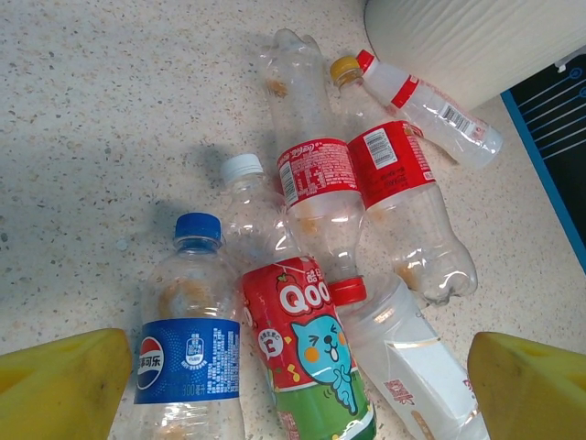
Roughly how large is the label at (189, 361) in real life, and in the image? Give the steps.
True span ~ 5.3 cm
Opposite edges: (138, 361), (238, 361)
Span in pixels = 238 - 138 = 100 px
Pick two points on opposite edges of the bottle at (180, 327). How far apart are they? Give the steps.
True span ~ 5.3 cm
Opposite edges: (143, 329), (239, 325)
Span in pixels = sqrt((239 - 143)**2 + (329 - 325)**2) = 96 px
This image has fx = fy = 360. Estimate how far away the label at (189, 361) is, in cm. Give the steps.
Depth = focal length * true span / span in pixels = 360 * 5.3 / 100 = 19.1 cm
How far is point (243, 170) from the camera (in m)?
0.258
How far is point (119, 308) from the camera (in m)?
0.226
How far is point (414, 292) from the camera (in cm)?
32.5
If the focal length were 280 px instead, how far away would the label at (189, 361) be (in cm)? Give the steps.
Depth = focal length * true span / span in pixels = 280 * 5.3 / 100 = 14.8 cm
